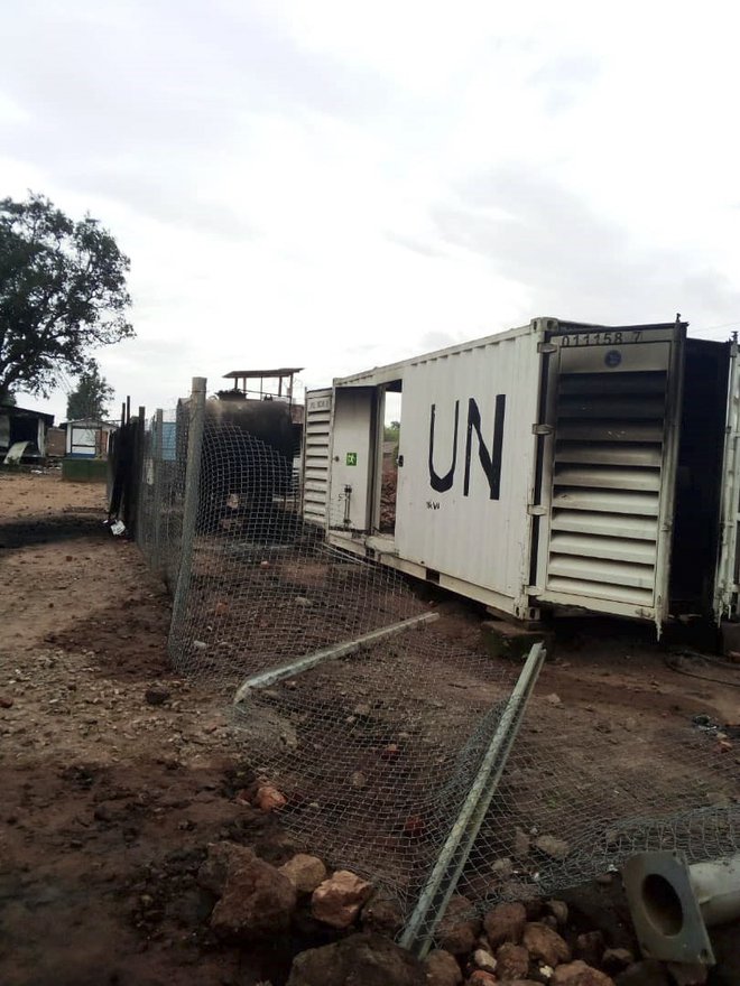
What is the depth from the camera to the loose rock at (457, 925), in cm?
270.9
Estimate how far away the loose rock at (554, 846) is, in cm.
326.0
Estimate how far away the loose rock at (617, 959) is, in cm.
264.1
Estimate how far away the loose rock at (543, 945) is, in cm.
263.3
